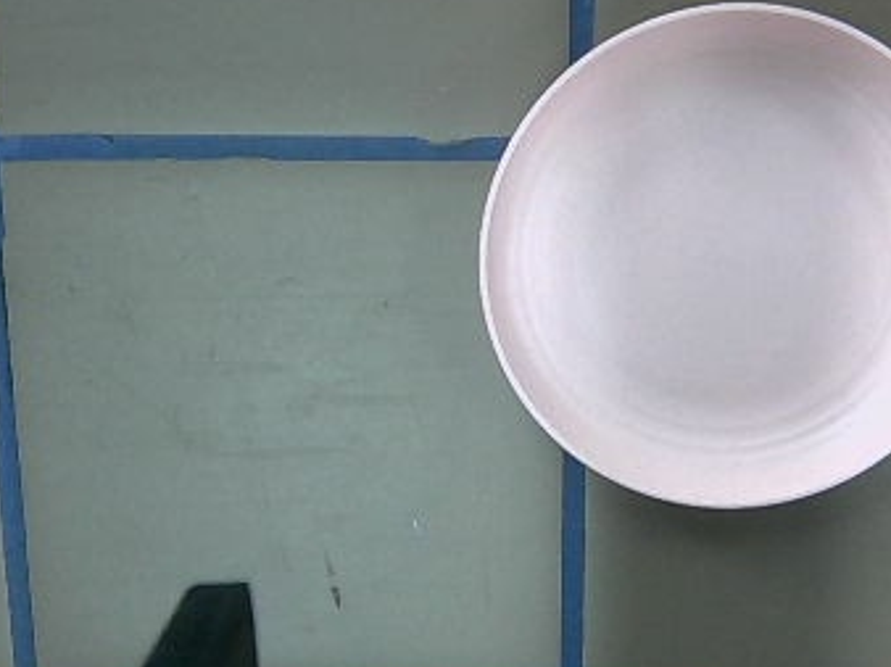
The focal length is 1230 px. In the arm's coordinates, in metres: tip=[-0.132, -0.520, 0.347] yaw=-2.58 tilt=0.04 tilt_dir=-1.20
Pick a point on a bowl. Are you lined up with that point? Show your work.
Bowl: at (739, 228)
Where the gripper would land: (577, 273)
Gap right in the image ~ 0.065 m
Gap up in the image ~ 0.017 m
Image right, in the arm's axes = (cos(yaw), sin(yaw)) = (cos(-2.58), sin(-2.58)) = (-0.846, -0.533)
Image up, in the arm's axes = (-sin(yaw), cos(yaw)) = (0.533, -0.846)
Move = gap right * image right + gap up * image up = 0.065 * (-0.846, -0.533) + 0.017 * (0.533, -0.846) = (-0.046, -0.049) m
New position = tip + move = (-0.132, -0.520) + (-0.046, -0.049) = (-0.178, -0.569) m
Distance to move = sqrt((-0.046)**2 + (-0.049)**2) = 0.067 m
Lined up (within 0.02 m)? 0.067 >= 0.02, so no
